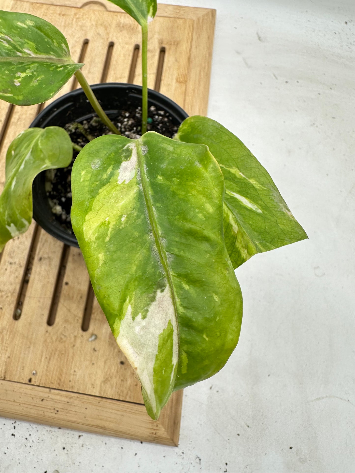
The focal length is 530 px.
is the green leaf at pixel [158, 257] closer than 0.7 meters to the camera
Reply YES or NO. YES
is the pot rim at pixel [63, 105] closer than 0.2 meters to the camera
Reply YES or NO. NO
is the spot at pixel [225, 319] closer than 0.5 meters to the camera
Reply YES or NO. YES
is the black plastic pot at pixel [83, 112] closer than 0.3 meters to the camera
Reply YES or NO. NO
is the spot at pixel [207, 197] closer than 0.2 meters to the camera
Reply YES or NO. NO
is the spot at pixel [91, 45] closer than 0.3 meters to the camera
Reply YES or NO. NO
